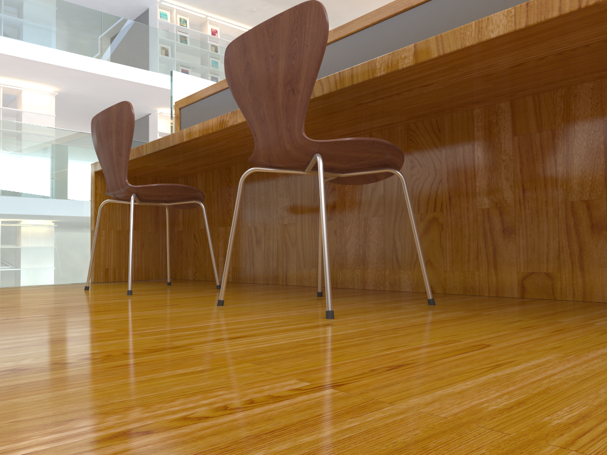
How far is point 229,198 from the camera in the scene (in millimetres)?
2543

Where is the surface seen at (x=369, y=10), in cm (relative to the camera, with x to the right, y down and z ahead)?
(115, -378, 917)

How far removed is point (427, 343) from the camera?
2.51 ft

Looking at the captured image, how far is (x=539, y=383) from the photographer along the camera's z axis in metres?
0.53

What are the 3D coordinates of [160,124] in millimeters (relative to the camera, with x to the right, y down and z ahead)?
(-2664, -1922, 9824)

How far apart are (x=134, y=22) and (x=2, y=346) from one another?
326 inches

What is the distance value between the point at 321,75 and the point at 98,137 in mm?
919

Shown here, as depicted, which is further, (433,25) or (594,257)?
(433,25)

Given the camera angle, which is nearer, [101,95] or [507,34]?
[507,34]

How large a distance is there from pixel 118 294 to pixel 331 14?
9068 millimetres

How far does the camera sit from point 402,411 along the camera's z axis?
44cm

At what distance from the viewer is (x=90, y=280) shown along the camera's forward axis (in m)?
2.65

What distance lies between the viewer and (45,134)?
2.54 m

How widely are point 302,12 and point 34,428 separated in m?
1.00

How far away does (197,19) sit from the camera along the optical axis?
10.2 meters

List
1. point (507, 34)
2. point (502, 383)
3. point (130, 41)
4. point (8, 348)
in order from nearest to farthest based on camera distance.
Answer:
point (502, 383) < point (8, 348) < point (507, 34) < point (130, 41)

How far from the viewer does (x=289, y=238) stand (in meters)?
2.20

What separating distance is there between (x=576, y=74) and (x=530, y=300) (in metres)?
0.58

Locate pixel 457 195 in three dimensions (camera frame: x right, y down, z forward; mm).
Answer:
(474, -97, 1612)

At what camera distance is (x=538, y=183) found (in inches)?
56.2

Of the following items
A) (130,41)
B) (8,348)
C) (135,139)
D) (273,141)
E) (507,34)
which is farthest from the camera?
(135,139)

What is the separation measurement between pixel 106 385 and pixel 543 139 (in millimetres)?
1286

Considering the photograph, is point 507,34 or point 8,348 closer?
point 8,348
